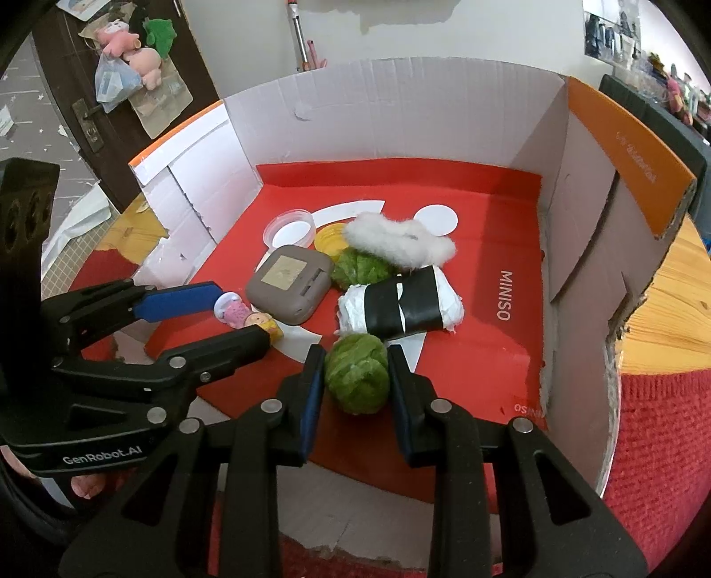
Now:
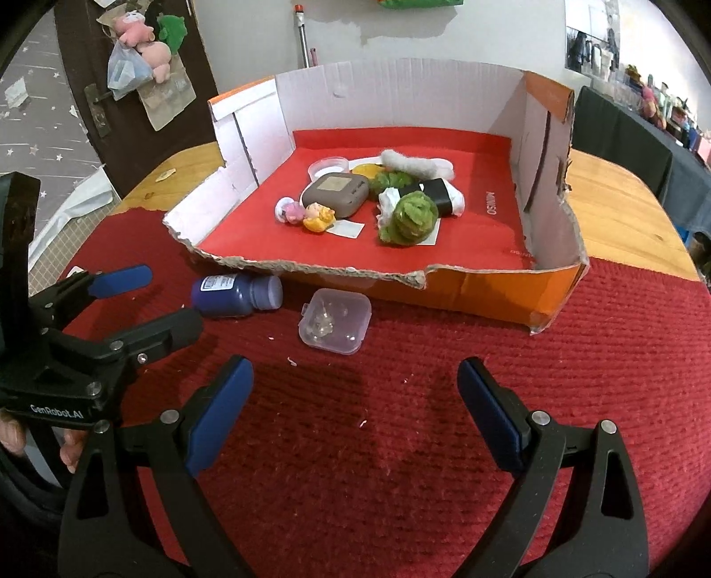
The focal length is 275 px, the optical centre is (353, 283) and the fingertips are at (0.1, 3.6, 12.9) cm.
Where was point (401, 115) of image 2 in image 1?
[386, 142]
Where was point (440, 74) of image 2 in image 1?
[440, 79]
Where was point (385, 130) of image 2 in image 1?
[367, 164]
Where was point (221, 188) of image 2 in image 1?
[168, 263]
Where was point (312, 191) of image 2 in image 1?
[255, 285]
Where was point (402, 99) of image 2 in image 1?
[386, 120]
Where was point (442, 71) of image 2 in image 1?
[443, 74]
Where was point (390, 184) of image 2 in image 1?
[357, 277]
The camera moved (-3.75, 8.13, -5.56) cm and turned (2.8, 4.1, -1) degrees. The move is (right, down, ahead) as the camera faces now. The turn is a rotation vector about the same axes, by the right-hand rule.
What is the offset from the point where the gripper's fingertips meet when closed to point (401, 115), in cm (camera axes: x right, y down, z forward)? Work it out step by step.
Same point in image 1: (386, 142)
Lens distortion: too large to triangulate
Depth by eye ≈ 25.0 cm
Right of the camera ≈ 5.1 cm
Down from the camera ≈ -17.9 cm
Offset = (right, down, depth) - fingertips = (5.1, -17.9, 25.0) - (0.1, 3.6, 12.9) = (5.0, -21.5, 12.1) cm
Between the fingers? no
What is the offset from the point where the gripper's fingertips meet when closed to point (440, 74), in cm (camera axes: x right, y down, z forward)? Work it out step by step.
Same point in image 1: (440, 79)
Lens distortion: too large to triangulate
Depth by eye ≈ 20.1 cm
Right of the camera ≈ 8.5 cm
Down from the camera ≈ -20.6 cm
Offset = (right, down, depth) - fingertips = (8.5, -20.6, 20.1) - (0.1, 3.6, 12.9) = (8.4, -24.2, 7.2) cm
Between the fingers? no
